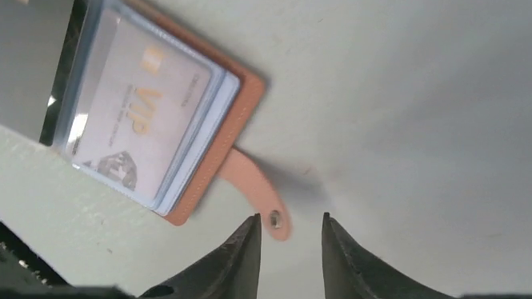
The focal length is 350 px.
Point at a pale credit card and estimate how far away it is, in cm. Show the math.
Position in the image: (153, 83)
Opposite edges: (91, 88), (185, 132)
Span in the image = √((185 − 91)² + (132 − 88)²) = 104 px
Actual span ≈ 5.0 cm
Distance = focal length × actual span / span in the image = 350 × 5.0 / 104 = 16.8 cm
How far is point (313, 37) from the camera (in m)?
0.157
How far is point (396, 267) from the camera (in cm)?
22.1
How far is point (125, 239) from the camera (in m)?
0.231
